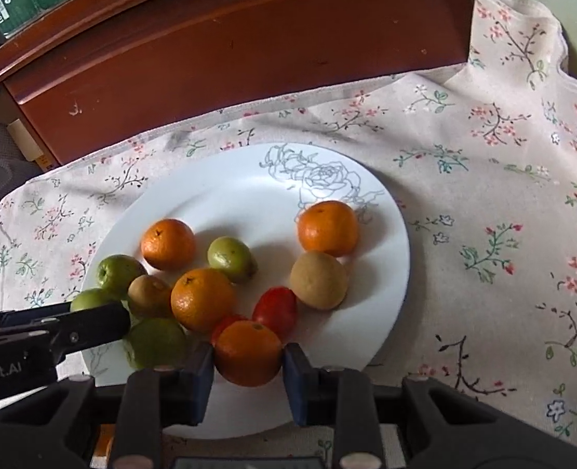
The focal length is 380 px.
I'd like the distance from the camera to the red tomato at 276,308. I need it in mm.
The red tomato at 276,308 lies at roughly 178 mm from the camera.

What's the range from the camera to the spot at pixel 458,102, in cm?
In camera coordinates, the spot at pixel 458,102 has a depth of 27.2 cm.

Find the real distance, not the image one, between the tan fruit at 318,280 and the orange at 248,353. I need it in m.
The distance of the tan fruit at 318,280 from the orange at 248,353 is about 0.059 m.

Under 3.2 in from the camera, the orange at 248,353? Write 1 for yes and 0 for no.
0

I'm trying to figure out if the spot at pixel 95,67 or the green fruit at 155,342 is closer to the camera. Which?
Of the spot at pixel 95,67 and the green fruit at 155,342, the lower depth value goes to the green fruit at 155,342.

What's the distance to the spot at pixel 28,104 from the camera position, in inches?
Measured from the camera, the spot at pixel 28,104 is 11.8 in away.

